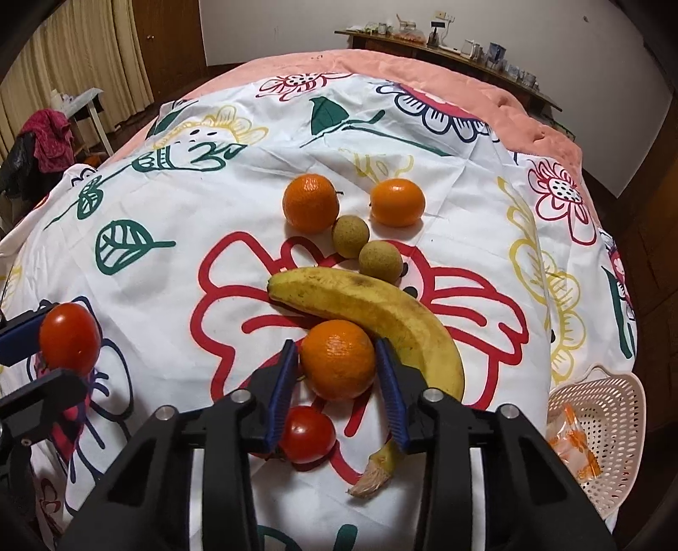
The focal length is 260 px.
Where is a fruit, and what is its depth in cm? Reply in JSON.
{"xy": [398, 201], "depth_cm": 17.7}
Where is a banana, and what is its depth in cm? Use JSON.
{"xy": [330, 293], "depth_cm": 13.4}
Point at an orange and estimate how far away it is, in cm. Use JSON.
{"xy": [337, 352], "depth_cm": 10.8}
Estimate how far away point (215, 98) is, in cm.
42.6
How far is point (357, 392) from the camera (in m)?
0.110
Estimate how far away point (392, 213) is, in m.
0.181
